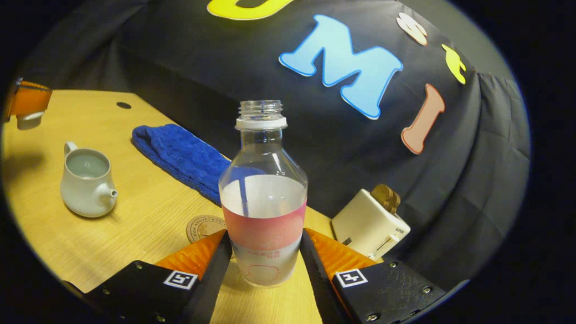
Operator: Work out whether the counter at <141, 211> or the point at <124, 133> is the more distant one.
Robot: I'd go with the point at <124, 133>.
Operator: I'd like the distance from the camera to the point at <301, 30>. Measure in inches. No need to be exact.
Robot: Somewhere near 17 in.
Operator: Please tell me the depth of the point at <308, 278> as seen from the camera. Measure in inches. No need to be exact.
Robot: 9 in.
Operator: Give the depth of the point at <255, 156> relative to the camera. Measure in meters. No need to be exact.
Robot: About 0.10 m.
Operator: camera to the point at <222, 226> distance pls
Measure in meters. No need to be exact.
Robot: The camera is 0.25 m from the point at <222, 226>.
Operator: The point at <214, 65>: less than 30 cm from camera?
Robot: no
